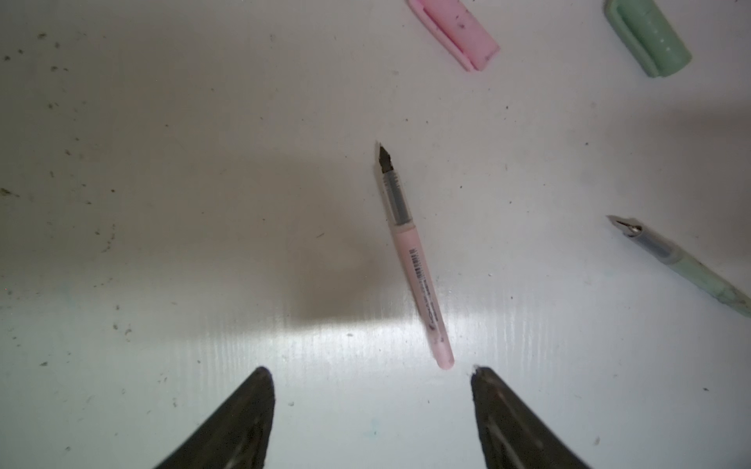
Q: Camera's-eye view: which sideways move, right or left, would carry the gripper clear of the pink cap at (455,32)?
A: Left.
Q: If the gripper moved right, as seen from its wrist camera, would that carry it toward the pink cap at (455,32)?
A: Yes.
